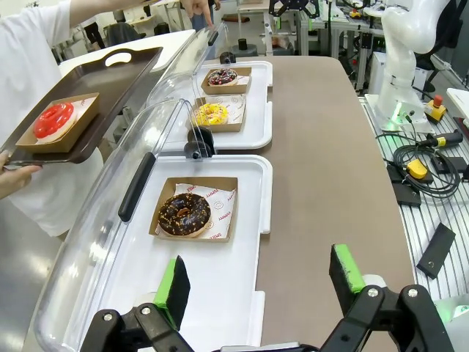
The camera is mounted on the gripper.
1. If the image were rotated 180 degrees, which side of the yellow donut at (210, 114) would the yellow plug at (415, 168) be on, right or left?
left
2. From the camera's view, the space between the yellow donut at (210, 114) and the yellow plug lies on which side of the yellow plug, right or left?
left
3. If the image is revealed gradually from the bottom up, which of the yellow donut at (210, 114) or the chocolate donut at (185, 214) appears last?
the yellow donut
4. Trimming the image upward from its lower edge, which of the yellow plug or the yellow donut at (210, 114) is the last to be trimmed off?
the yellow donut
